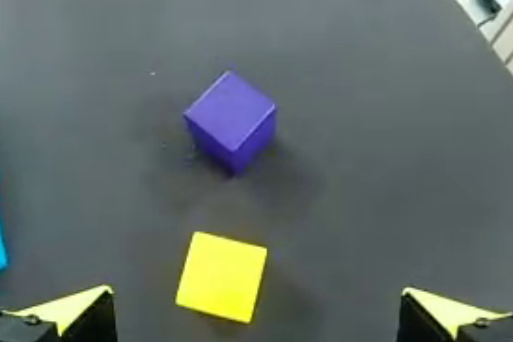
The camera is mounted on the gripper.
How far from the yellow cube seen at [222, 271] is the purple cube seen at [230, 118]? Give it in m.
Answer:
0.067 metres
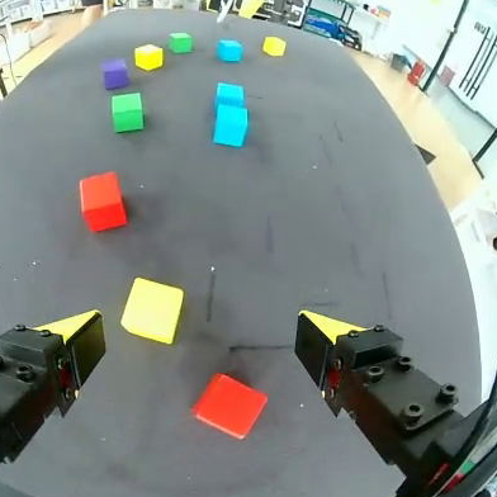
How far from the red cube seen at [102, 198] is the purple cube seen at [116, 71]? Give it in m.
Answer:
0.212 metres
